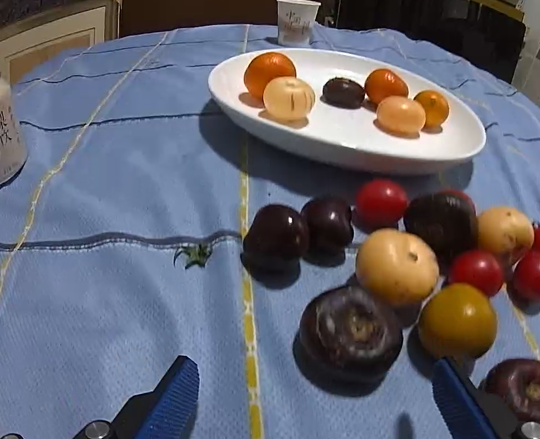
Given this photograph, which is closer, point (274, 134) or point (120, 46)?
point (274, 134)

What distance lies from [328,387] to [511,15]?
1922 millimetres

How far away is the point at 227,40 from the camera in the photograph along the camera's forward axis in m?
0.552

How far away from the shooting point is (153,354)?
0.443 feet

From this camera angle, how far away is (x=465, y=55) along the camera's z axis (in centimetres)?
130.2

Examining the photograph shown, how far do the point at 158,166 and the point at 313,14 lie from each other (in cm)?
42.4

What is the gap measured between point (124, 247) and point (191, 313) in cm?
6.1

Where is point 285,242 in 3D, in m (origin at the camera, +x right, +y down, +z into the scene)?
(0.007, 0.011, 0.158)

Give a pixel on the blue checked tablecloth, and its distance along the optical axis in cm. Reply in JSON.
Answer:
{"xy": [97, 294], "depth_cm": 15.7}

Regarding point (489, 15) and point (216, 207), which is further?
point (489, 15)

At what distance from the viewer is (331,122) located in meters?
0.289

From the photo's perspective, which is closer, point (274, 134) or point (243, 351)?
point (243, 351)

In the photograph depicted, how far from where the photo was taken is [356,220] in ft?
0.680

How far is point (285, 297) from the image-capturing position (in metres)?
0.161

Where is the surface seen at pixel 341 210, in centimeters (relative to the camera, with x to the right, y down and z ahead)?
(3.7, -0.5, 17.8)

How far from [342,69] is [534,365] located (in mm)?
372

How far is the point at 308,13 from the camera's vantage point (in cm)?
48.9

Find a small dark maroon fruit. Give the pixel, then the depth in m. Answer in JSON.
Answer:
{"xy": [523, 389], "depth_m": 0.103}

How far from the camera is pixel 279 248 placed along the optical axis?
0.520 ft

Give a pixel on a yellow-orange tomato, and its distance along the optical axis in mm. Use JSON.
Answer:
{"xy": [457, 320], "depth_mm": 121}
